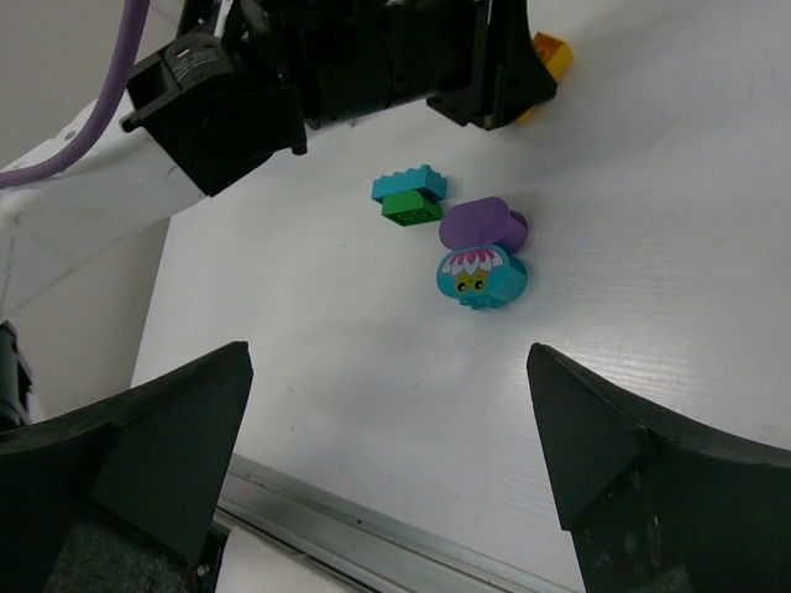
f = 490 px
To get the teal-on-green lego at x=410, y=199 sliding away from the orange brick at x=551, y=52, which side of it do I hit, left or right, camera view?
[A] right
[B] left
A
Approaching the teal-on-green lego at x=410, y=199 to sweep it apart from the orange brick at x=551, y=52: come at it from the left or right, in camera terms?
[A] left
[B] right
B
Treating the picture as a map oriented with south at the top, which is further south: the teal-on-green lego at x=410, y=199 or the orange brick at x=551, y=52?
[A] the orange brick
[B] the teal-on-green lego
A
